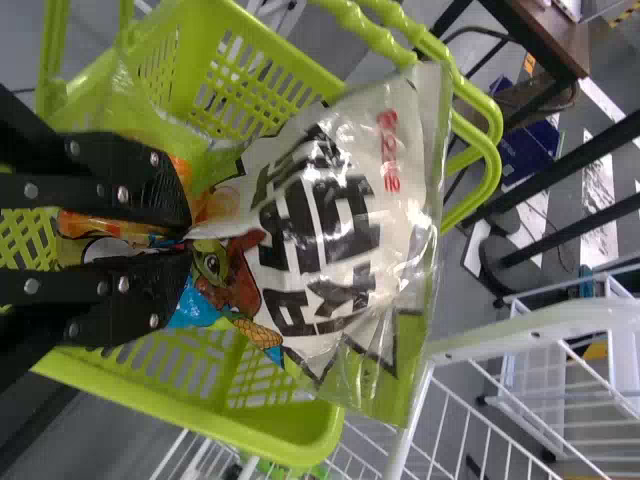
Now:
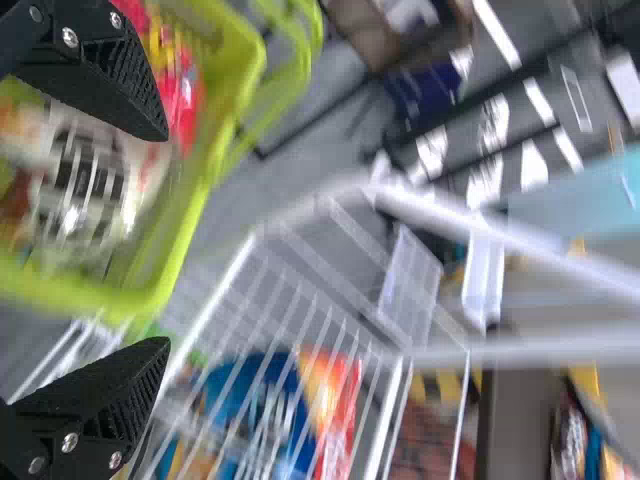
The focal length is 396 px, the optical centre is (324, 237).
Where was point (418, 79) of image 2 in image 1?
[512, 142]
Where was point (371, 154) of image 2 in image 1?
[470, 223]
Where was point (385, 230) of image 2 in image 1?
[494, 304]
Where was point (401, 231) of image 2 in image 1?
[514, 305]
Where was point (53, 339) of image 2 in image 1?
[167, 437]
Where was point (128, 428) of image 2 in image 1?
on the gripper
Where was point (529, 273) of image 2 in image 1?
out of view
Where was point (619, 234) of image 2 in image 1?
out of view
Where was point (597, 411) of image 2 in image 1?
out of view
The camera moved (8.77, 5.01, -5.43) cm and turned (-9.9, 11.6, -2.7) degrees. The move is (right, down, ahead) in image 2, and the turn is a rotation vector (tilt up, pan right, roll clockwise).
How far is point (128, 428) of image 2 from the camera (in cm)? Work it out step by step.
In image 1: it moves with the camera, so can't triangulate
Estimated depth ≈ 11.9 cm
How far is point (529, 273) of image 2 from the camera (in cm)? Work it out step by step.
In image 1: out of view, so can't triangulate
Estimated depth ≈ 180.7 cm
